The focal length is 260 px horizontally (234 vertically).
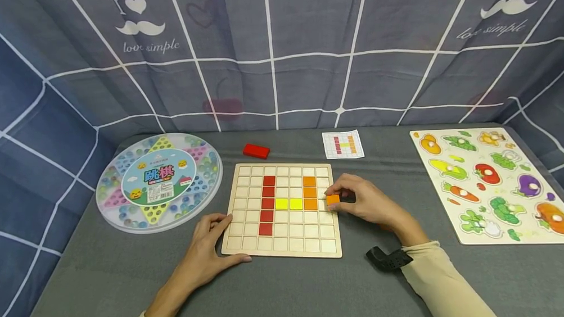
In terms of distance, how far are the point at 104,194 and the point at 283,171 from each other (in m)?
0.41

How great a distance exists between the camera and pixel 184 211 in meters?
0.54

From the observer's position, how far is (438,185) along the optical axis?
0.57m

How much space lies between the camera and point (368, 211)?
0.46 metres

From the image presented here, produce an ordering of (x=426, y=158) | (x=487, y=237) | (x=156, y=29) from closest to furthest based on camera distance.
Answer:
(x=156, y=29) → (x=487, y=237) → (x=426, y=158)

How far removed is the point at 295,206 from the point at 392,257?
0.20 m

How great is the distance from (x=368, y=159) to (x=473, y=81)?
0.28m

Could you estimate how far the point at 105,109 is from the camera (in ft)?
1.97

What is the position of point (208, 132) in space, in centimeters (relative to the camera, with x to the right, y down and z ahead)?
(-20.1, -7.8, 70.1)

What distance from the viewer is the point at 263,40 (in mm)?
462

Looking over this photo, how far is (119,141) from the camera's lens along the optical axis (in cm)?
66.8

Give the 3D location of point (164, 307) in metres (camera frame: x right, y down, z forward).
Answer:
(-0.177, 0.248, 0.398)

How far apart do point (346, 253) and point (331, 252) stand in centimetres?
2.7

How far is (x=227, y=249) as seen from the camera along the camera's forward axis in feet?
1.63

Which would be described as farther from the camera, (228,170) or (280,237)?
(228,170)

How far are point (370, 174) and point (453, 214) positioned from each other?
0.559ft

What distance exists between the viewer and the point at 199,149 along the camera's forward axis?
0.63 meters

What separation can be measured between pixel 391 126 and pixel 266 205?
15.67 inches

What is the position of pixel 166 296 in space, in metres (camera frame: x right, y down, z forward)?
(-0.179, 0.235, 0.407)

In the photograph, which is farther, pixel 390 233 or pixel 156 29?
pixel 390 233

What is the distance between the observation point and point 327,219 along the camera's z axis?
0.53 m

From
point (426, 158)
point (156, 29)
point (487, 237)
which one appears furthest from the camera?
point (426, 158)
